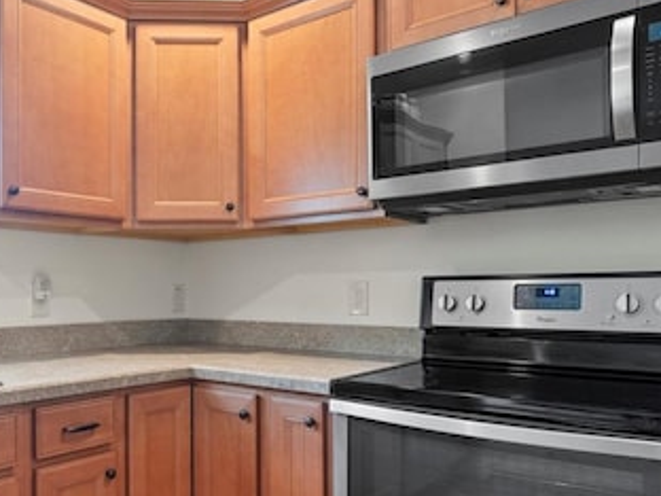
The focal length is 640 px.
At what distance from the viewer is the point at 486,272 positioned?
221cm

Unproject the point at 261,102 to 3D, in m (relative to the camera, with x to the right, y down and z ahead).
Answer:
(-0.25, -0.51, 2.31)

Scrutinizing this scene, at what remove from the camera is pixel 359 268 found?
2.44 metres

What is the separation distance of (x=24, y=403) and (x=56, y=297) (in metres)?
0.87

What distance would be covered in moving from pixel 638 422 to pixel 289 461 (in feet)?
2.87

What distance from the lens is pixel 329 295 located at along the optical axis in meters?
2.50

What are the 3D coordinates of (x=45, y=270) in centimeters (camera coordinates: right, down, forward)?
(-108, 8, 229)

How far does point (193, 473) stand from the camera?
198 centimetres

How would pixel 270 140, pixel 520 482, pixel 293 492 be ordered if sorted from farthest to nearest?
pixel 270 140, pixel 293 492, pixel 520 482

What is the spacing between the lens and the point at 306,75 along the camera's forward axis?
2220mm

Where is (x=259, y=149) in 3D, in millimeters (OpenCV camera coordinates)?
(-262, -347, 2302)

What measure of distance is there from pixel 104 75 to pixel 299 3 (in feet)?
2.34

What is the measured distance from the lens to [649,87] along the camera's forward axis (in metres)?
1.68

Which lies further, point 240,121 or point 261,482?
point 240,121

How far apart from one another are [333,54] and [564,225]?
89 cm

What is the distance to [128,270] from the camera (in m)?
2.63

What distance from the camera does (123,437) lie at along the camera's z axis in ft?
5.87

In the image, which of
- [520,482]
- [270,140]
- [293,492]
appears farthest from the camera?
[270,140]

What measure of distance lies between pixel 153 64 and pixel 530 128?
130cm

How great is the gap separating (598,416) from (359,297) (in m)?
1.10

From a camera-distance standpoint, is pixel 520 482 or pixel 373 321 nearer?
pixel 520 482

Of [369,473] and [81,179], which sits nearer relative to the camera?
[369,473]

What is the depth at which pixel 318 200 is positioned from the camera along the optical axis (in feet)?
7.12
